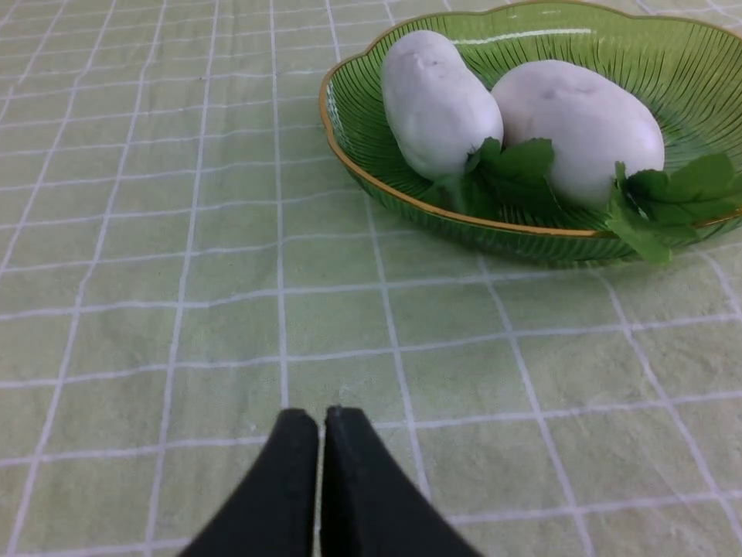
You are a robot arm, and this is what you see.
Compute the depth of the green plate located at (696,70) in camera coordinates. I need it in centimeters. Looks like 40.1 cm.
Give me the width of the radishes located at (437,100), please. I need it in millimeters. Probably around 49 mm.
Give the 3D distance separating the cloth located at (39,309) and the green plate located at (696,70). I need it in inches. It's about 15.0 in.
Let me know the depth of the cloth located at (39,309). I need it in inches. Around 12.9 in.
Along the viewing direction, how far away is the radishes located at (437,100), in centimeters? About 34.1 cm from the camera.
